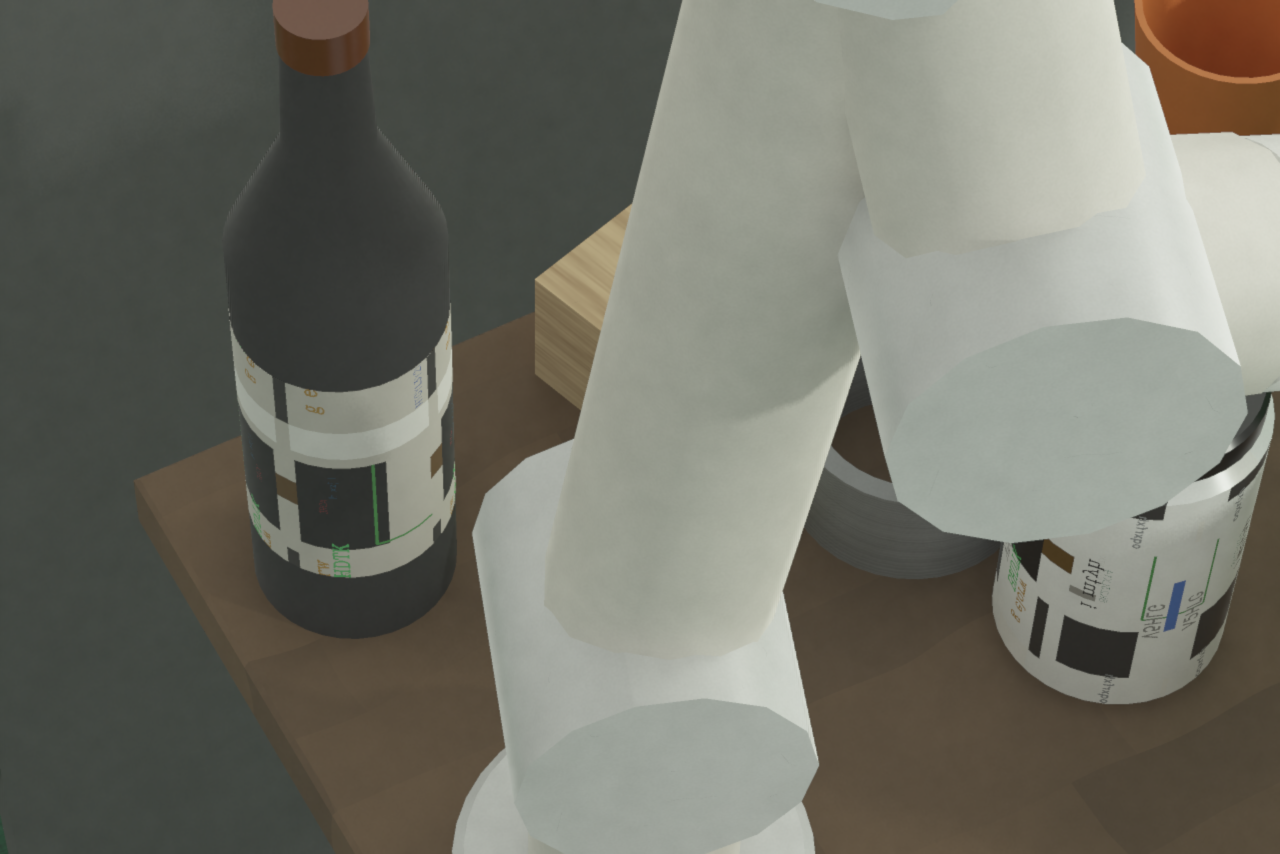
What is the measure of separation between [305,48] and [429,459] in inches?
8.17

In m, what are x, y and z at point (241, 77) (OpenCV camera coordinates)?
(-0.178, -0.156, 1.760)

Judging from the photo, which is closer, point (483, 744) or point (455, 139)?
point (483, 744)

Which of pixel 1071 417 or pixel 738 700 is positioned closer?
pixel 1071 417

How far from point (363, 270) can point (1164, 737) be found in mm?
355

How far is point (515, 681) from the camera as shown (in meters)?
1.230

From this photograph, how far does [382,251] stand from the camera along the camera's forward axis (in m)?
1.300

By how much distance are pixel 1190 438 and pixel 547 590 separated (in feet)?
0.856

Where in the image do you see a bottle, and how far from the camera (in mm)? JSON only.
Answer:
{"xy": [342, 347], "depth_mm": 1317}

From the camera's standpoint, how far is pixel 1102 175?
3.296 ft

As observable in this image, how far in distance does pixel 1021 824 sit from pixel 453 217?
60.2cm

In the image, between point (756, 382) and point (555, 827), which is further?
point (555, 827)

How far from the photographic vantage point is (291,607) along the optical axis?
4.764ft

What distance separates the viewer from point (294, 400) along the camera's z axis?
134.4 centimetres

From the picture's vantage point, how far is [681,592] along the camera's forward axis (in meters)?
1.177

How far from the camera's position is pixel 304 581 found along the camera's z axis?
1433 millimetres

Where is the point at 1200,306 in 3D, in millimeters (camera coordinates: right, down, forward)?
(143, -31, 1009)

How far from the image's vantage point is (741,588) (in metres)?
1.181
